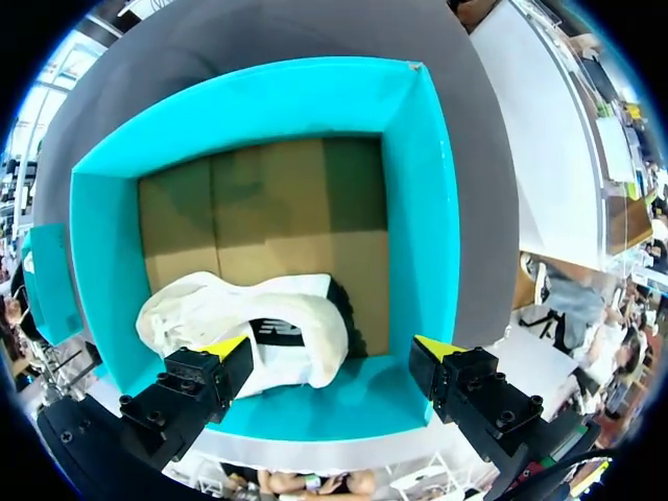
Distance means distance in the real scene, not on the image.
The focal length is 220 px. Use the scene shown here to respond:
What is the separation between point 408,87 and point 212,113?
16.2 centimetres

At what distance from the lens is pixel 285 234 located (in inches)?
9.93

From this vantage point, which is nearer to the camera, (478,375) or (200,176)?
(478,375)

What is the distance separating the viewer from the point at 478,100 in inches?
8.99

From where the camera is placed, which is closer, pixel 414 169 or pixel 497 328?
pixel 414 169

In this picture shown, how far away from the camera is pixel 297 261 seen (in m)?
0.257

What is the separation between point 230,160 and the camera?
23.6 cm

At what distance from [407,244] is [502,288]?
0.758 feet

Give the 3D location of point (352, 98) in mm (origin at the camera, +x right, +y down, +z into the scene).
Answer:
(17, -132, 151)

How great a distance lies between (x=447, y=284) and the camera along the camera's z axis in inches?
5.03

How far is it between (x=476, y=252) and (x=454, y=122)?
188 mm

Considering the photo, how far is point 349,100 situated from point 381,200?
0.125m

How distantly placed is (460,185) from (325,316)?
241 mm

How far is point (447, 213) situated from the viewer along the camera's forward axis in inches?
4.73

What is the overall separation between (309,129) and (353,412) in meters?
0.299

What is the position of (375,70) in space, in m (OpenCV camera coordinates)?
(0.029, -0.126, 0.109)

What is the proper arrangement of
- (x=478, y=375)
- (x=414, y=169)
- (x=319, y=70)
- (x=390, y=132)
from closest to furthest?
(x=478, y=375), (x=319, y=70), (x=414, y=169), (x=390, y=132)

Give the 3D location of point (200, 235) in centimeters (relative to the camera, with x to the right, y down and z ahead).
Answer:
(-16.9, -2.6, 24.8)

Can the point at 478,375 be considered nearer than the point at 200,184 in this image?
Yes

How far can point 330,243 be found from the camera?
255 mm

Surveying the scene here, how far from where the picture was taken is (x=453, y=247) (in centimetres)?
12.1

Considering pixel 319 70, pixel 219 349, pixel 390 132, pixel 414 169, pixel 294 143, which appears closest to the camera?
pixel 219 349

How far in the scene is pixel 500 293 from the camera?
278 millimetres
